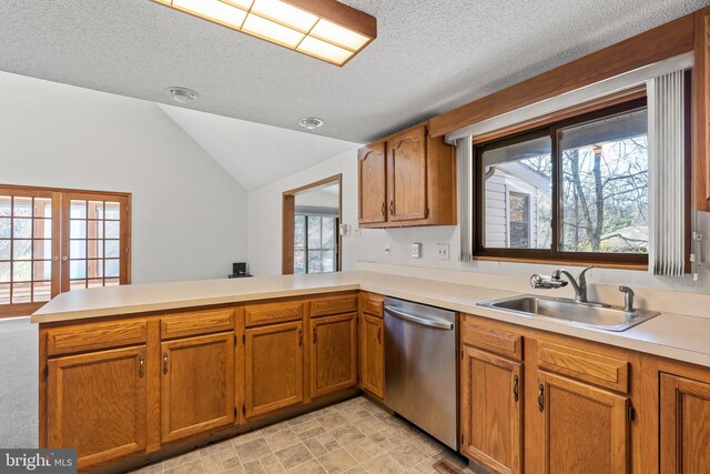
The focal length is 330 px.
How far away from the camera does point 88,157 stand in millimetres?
5570

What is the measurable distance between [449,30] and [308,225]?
6.23 meters

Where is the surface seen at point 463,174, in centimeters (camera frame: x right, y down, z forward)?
(78, -45, 239)

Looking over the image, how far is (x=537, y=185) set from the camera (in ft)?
7.35

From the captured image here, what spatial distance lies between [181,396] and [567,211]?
251cm

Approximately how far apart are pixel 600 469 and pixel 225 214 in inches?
270

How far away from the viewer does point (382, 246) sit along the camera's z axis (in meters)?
3.28

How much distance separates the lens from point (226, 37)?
154 centimetres

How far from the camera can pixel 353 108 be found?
2.39 m

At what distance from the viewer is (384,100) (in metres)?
2.26

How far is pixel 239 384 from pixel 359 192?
71.8 inches

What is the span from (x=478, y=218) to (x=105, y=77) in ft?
8.36

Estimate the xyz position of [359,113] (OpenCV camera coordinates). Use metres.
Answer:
(0.04, -0.92, 2.49)

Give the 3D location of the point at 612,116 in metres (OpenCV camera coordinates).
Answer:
(1.41, -0.66, 1.82)

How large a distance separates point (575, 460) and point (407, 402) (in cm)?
94

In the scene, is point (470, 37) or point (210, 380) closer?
point (470, 37)

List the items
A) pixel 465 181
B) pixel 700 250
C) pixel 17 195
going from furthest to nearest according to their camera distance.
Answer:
1. pixel 17 195
2. pixel 465 181
3. pixel 700 250

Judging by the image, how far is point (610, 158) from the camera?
187 cm

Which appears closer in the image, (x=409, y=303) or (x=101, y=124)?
(x=409, y=303)

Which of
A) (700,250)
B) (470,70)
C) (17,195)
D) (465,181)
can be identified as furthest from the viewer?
(17,195)

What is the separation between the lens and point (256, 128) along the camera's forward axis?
14.9 ft

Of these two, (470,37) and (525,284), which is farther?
(525,284)

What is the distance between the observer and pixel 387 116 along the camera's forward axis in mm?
2535
